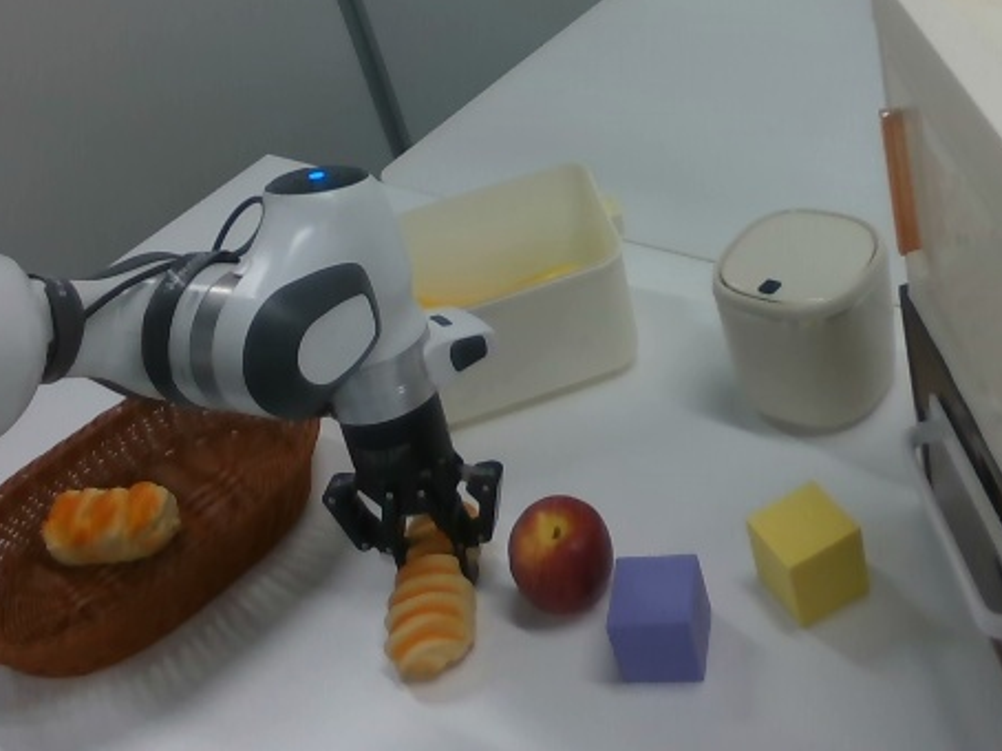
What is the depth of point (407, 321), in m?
0.937
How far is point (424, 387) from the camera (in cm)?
95.5
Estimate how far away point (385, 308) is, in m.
0.917
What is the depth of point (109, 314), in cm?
85.8
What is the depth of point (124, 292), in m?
0.869
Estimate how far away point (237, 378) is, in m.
0.823
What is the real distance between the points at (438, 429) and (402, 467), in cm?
3.8
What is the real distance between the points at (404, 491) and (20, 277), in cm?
40.2
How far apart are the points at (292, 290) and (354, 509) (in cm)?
26.4
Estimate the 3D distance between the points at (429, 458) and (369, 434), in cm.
5.1
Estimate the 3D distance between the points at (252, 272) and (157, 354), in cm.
8.1
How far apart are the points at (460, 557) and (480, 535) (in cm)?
3.1
